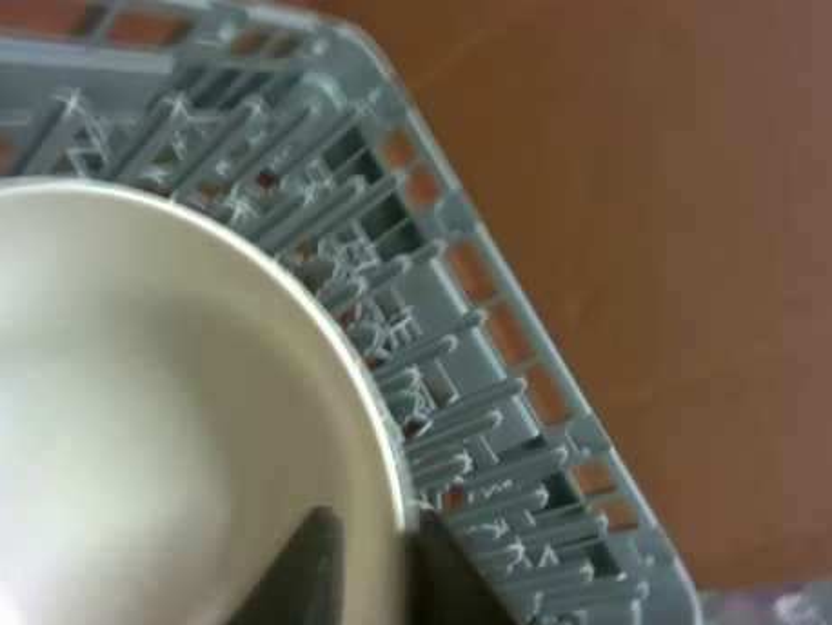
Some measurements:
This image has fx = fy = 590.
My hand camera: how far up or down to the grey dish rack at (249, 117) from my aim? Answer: 4.4 cm up
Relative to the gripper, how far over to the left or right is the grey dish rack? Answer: 6.1 cm to the left
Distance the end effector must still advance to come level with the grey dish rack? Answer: around 23.2 cm
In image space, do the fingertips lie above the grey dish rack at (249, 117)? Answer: no
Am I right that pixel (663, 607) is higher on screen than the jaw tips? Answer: no
